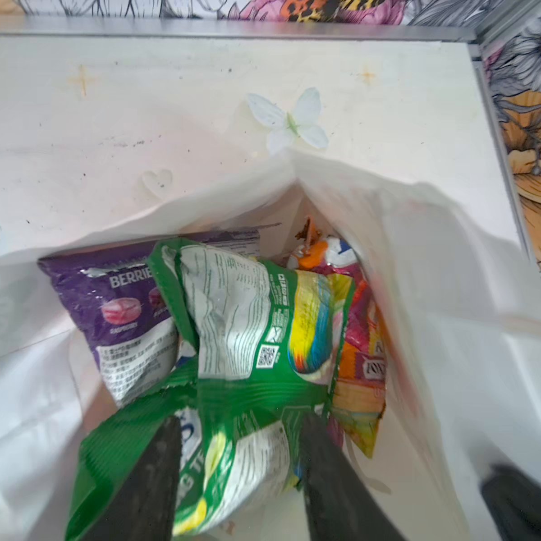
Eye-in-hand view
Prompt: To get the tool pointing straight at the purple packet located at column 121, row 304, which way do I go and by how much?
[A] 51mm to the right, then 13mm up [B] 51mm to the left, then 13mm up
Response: B

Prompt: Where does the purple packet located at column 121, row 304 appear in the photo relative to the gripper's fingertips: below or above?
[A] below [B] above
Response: B

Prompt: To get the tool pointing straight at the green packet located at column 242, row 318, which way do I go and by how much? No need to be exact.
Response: 1mm to the right, then 3mm up

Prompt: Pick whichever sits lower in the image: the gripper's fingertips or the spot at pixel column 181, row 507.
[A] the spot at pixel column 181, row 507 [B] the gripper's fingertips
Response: A

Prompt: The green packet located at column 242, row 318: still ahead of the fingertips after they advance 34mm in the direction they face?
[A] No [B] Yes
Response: B

